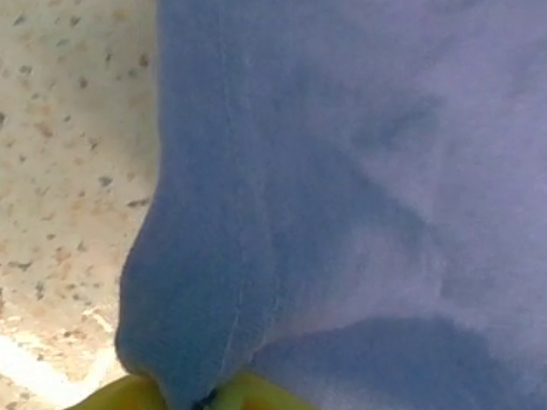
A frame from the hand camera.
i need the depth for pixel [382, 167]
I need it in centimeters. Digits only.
18

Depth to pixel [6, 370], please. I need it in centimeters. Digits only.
16

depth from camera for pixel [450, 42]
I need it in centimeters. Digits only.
18

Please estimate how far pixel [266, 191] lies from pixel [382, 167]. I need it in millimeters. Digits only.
32

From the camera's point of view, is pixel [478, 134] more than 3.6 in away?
Yes

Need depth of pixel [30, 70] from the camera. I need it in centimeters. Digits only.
15

